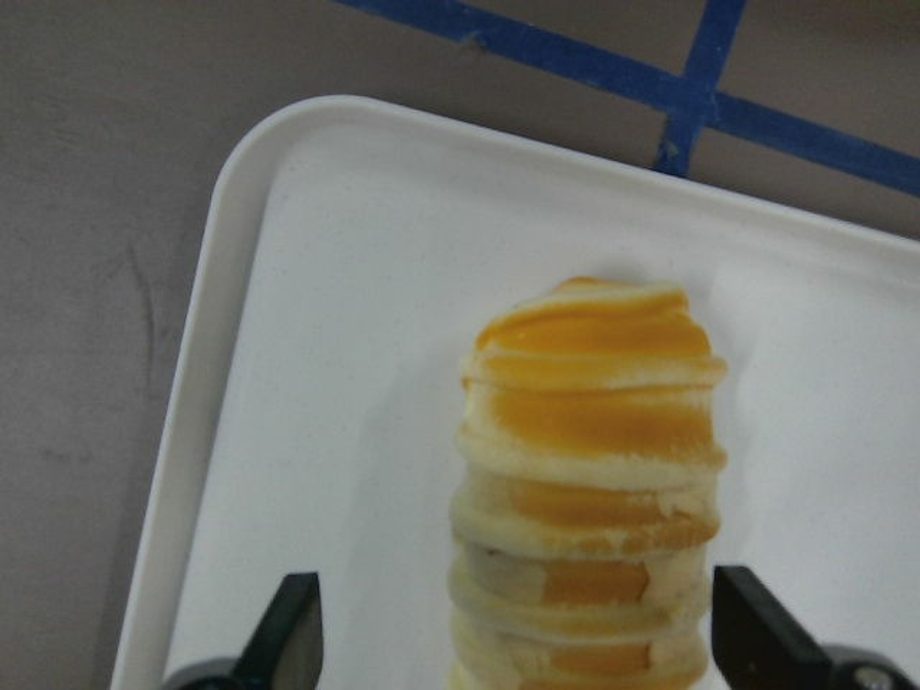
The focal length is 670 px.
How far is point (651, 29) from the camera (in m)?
0.177
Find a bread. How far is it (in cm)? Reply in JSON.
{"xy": [590, 490], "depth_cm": 14.8}
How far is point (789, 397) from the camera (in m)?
0.186
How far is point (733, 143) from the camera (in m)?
0.181
